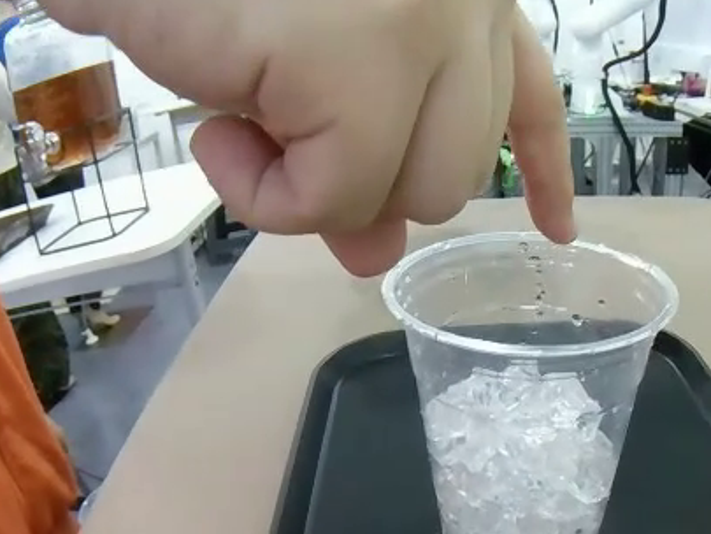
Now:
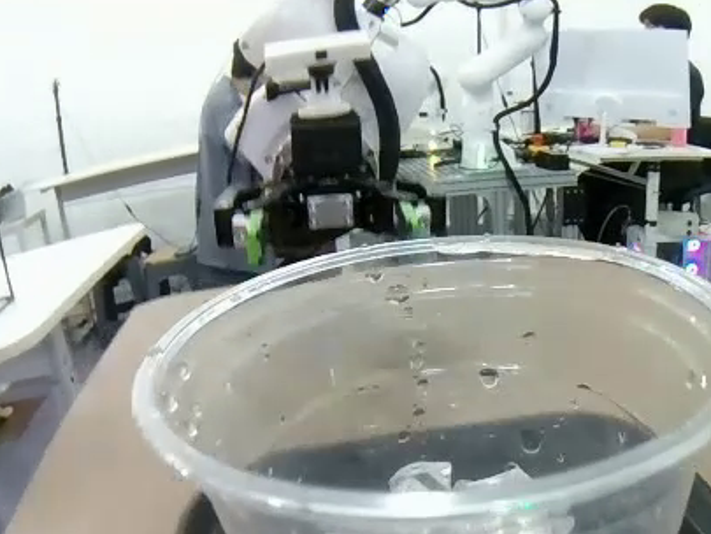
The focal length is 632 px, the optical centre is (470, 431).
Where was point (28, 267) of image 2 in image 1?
[163, 183]
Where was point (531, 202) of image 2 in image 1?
[637, 149]
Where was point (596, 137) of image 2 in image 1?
[701, 92]
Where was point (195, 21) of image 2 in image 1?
out of view
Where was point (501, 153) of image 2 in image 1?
[609, 100]
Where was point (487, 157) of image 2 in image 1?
[595, 103]
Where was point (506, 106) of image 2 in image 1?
[617, 55]
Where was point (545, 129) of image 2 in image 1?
[654, 79]
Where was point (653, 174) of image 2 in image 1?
out of view
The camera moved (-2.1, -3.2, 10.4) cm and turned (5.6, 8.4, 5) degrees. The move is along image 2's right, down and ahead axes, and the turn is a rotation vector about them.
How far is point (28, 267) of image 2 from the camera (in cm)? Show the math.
Same point in image 1: (163, 183)
Lens distortion: too large to triangulate
Depth by eye: about 84.1 cm
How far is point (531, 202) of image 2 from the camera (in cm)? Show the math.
Same point in image 1: (637, 149)
Lens distortion: too large to triangulate
Depth by eye: about 236.7 cm
